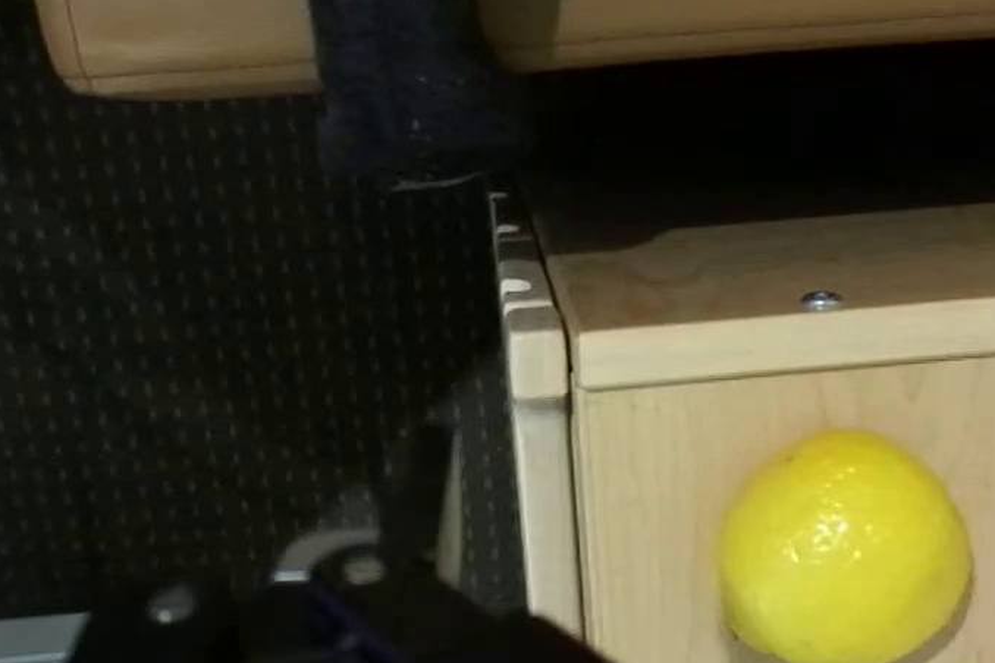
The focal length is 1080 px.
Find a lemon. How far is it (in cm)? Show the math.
Location: (846, 559)
Edge pixels: (735, 633), (943, 484)
Size in pixels = √((943 - 735)² + (633 - 484)²) = 256 px
True size ≈ 7.6 cm
Depth = focal length × true size / size in pixels = 1080 × 7.6 / 256 = 32.1 cm
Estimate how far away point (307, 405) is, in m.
1.147
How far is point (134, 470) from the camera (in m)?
1.150
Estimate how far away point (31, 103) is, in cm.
104.9
